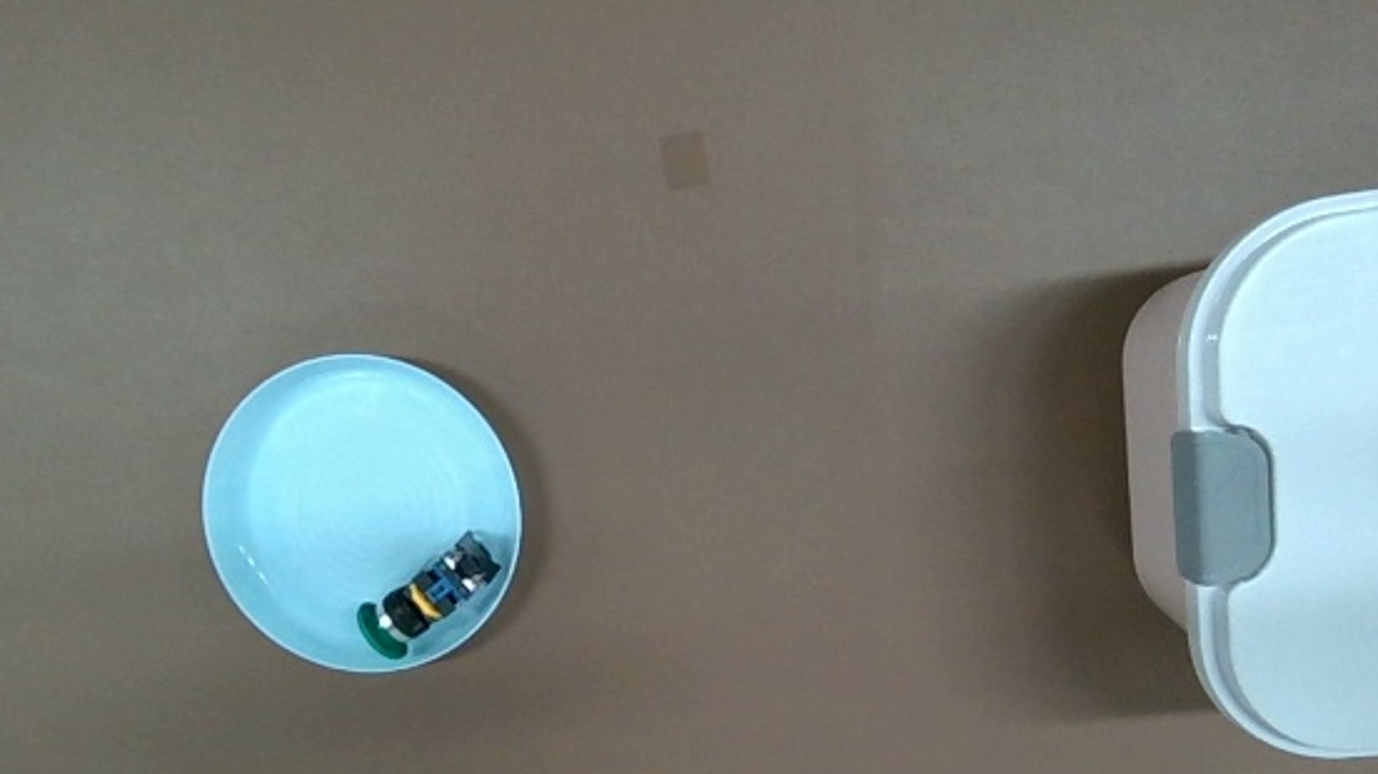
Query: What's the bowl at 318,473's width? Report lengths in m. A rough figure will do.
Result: Best guess: 0.19 m.
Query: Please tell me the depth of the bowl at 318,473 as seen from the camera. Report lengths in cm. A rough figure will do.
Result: I'd estimate 56 cm.
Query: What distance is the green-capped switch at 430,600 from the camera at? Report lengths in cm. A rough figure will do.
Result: Somewhere near 53 cm.
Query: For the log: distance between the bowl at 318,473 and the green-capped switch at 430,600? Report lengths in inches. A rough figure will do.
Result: Approximately 4 in.
